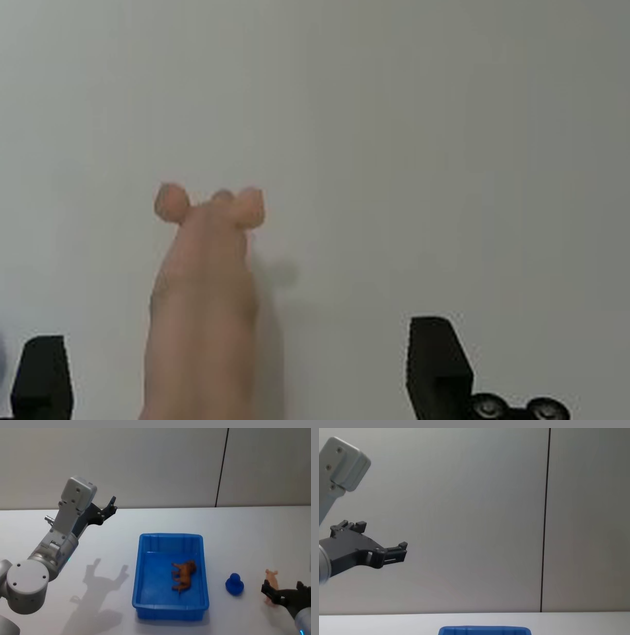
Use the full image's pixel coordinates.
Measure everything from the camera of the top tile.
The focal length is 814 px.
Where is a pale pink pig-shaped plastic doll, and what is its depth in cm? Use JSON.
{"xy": [200, 354], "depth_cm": 20.7}
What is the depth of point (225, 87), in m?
0.32
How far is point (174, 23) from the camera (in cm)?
33.9
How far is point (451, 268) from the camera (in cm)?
26.1
